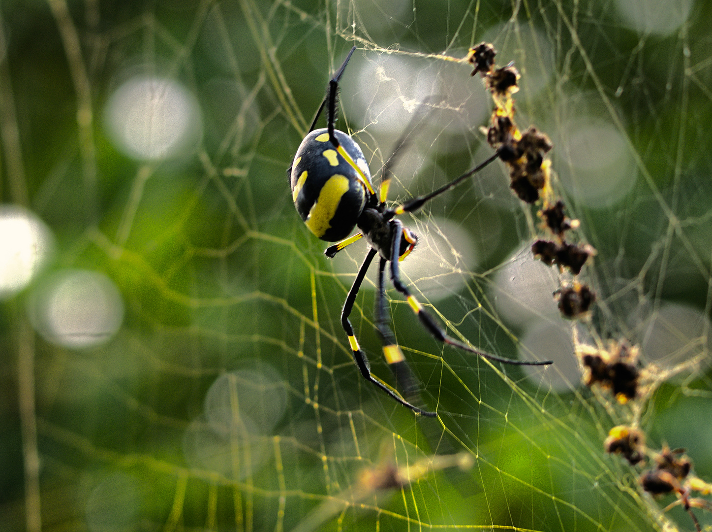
The surface at (393, 240) from the spider seen at (386, 237), distance, in millimetres?

roughly 2 millimetres

Give me the range from the camera to the spider seen at (386, 237). Measure in millimetres.

roughly 93 millimetres

If I'm looking through this camera, how far away is the surface at (525, 191), in millimetres?

roughly 69 millimetres

